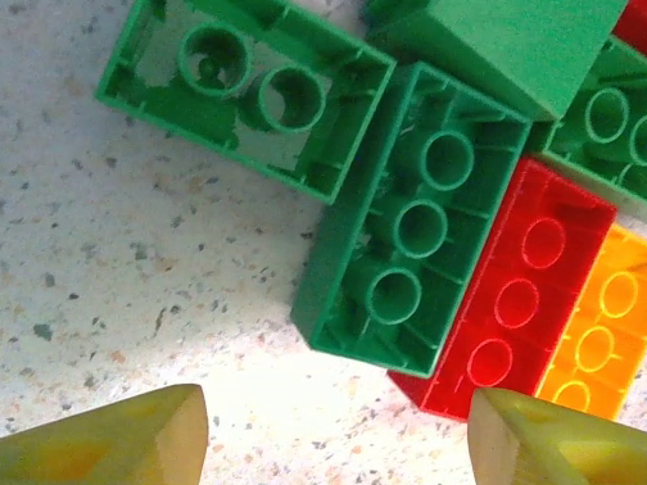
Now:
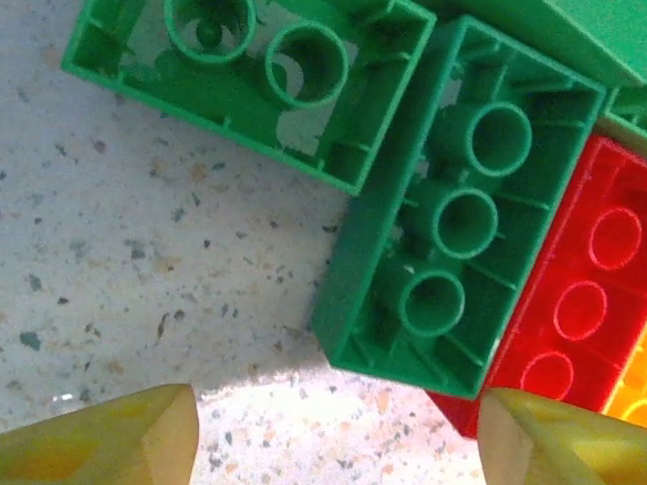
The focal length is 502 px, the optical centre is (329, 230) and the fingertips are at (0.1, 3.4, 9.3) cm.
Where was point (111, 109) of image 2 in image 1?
[122, 131]
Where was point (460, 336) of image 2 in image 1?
[417, 324]
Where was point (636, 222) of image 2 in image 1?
[559, 230]
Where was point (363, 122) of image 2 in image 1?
[337, 144]
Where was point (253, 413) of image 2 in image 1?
[238, 398]
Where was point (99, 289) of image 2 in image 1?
[106, 286]
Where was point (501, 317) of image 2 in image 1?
[450, 308]
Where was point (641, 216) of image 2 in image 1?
[564, 225]
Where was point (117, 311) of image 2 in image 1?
[120, 306]
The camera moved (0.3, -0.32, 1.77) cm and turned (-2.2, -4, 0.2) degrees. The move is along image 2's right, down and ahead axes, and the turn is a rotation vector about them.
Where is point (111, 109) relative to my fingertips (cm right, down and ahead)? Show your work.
Same point in image 1: (122, 131)
Lens distortion: small
Without the rotation = (122, 131) rotated by (2.2, 4, -0.2) degrees = (160, 114)
Disparity in x = 160 - 111 = 49 px
Pixels from centre = 160 - 329 = -169 px
Depth = (focal length * move right - pixels from centre * move ahead) / disparity = (502 * 0.3 - (-169) * 1.77) / 49 = (150.6 - (-299.13)) / 49 = 449.73 / 49 = 9.2 cm
Right of the camera = (x - centre x) * depth / focal length = (111 - 329) * 9.2 / 502 = -4.0 cm
Down from the camera = (y - centre y) * depth / focal length = (109 - 230) * 9.2 / 502 = -2.2 cm
Offset = (right, down, depth) - fingertips = (-4.0, -2.2, 9.2) - (0.1, 3.4, 9.3) = (-4.1, -5.6, -0.1) cm
Would closing now pinch that exact spot? no
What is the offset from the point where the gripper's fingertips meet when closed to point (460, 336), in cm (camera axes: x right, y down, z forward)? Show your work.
Same point in image 1: (417, 324)
Lens distortion: small
Without the rotation = (417, 324) rotated by (2.2, 4, -0.2) degrees = (453, 305)
Disparity in y = 305 - 336 = -31 px
Pixels from centre = 305 - 230 = 75 px
Depth = (focal length * move down - pixels from centre * move ahead) / disparity = (502 * (-0.32) - 75 * 1.77) / (-31) = (-160.64 - 132.75) / (-31) = -293.39 / (-31) = 9.5 cm
Right of the camera = (x - centre x) * depth / focal length = (460 - 329) * 9.5 / 502 = 2.5 cm
Down from the camera = (y - centre y) * depth / focal length = (336 - 230) * 9.5 / 502 = 2.0 cm
Offset = (right, down, depth) - fingertips = (2.5, 2.0, 9.5) - (0.1, 3.4, 9.3) = (2.4, -1.4, 0.2) cm
Would closing now pinch that exact spot? maybe
